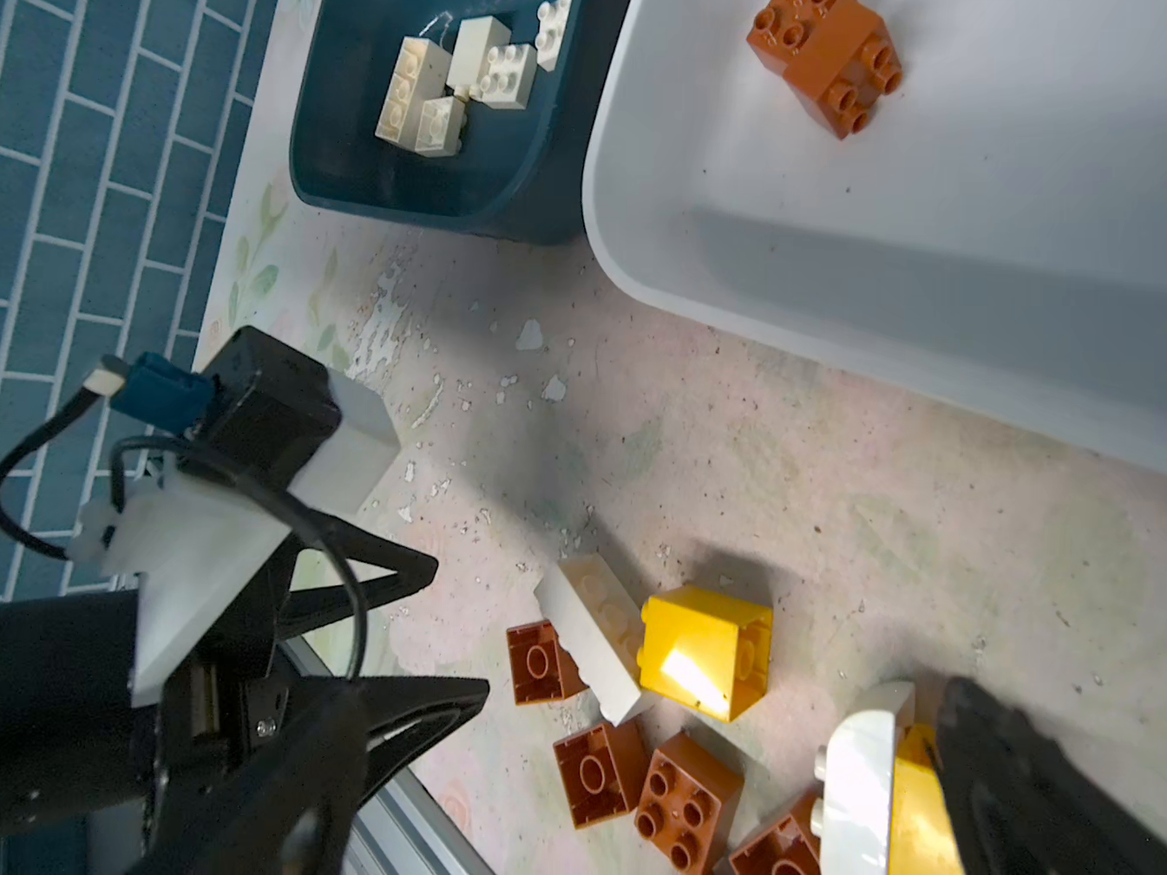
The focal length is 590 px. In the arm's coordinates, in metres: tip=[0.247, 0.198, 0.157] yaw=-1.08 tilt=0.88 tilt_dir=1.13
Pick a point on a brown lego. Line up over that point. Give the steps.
Brown lego: pixel (820, 38)
Going straight down, the gripper lands at: (872, 600)
Gap right in the image ≈ 0.008 m, after correcting for the viewing angle (in raw pixels, the point is left of the landing spot)
Gap up in the image ≈ 0.184 m
Image right, in the arm's axes = (cos(yaw), sin(yaw)) = (cos(-1.08), sin(-1.08)) = (0.471, -0.882)
Image up, in the arm's axes = (-sin(yaw), cos(yaw)) = (0.882, 0.471)
Move = gap right · image right + gap up · image up = 0.008 · (0.471, -0.882) + 0.184 · (0.882, 0.471) = (0.166, 0.080) m
Target = tip + move = (0.247, 0.198) + (0.166, 0.080) = (0.413, 0.278) m
Length of the move = √(0.166² + 0.080²) = 0.184 m
Lined up before moving (within 0.02 m)? 0.184 ≥ 0.02, so no
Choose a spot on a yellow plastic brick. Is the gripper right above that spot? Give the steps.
Yellow plastic brick: pixel (704, 656)
Going straight down, the gripper lands at: (872, 600)
Gap right in the image ≈ -0.052 m
Gap up in the image ≈ -0.019 m
Image right, in the arm's axes = (cos(yaw), sin(yaw)) = (cos(-1.08), sin(-1.08)) = (0.471, -0.882)
Image up, in the arm's axes = (-sin(yaw), cos(yaw)) = (0.882, 0.471)
Move = gap right · image right + gap up · image up = -0.052 · (0.471, -0.882) + (-0.019) · (0.882, 0.471) = (-0.041, 0.037) m
Target = tip + move = (0.247, 0.198) + (-0.041, 0.037) = (0.206, 0.235) m
Length of the move = √((-0.041)² + 0.037²) = 0.055 m
Lined up (within 0.02 m)? 0.055 ≥ 0.02, so no
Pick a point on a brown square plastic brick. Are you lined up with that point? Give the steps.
Brown square plastic brick: pixel (600, 757)
Going straight down, the gripper lands at: (872, 600)
Gap right in the image ≈ -0.110 m
Gap up in the image ≈ -0.065 m
Image right, in the arm's axes = (cos(yaw), sin(yaw)) = (cos(-1.08), sin(-1.08)) = (0.471, -0.882)
Image up, in the arm's axes = (-sin(yaw), cos(yaw)) = (0.882, 0.471)
Move = gap right · image right + gap up · image up = -0.110 · (0.471, -0.882) + (-0.065) · (0.882, 0.471) = (-0.109, 0.066) m
Target = tip + move = (0.247, 0.198) + (-0.109, 0.066) = (0.138, 0.264) m
Length of the move = √((-0.109)² + 0.066²) = 0.127 m
Lined up (within 0.02 m)? 0.127 ≥ 0.02, so no
